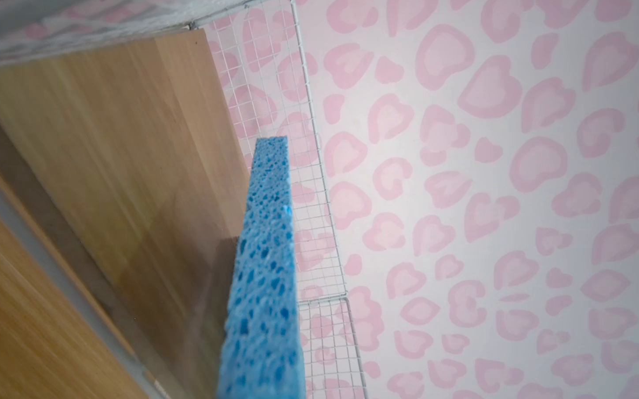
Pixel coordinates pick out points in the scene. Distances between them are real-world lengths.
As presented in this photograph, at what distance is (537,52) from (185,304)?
506mm

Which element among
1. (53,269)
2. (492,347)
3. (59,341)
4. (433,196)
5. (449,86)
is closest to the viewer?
(53,269)

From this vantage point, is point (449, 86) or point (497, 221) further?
point (497, 221)

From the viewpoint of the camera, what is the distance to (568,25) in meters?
0.431

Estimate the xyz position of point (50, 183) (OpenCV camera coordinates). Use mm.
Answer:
(-64, -4, 60)

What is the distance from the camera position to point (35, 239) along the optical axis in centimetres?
6.3

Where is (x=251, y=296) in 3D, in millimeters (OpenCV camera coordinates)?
(-17, 23, 70)

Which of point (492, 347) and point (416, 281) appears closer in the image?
point (416, 281)

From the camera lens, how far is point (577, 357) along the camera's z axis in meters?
0.545

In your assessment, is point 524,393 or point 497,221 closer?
point 497,221

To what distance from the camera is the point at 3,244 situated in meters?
0.175

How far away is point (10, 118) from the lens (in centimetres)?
5.4

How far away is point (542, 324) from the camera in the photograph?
1.739 ft

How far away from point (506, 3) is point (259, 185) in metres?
0.458

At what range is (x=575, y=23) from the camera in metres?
0.431

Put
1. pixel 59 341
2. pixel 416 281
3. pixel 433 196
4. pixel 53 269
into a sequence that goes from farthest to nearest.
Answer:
1. pixel 416 281
2. pixel 433 196
3. pixel 59 341
4. pixel 53 269

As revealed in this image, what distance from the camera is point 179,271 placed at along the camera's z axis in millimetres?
113

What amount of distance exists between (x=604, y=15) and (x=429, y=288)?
15.31 inches

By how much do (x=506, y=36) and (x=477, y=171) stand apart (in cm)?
16.2

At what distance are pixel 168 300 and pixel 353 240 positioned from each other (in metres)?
0.404

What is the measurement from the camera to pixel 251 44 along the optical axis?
40.9cm

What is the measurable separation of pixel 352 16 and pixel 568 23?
263 millimetres

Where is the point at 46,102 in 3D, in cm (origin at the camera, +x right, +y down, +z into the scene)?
(-6.7, -2.3, 6.3)
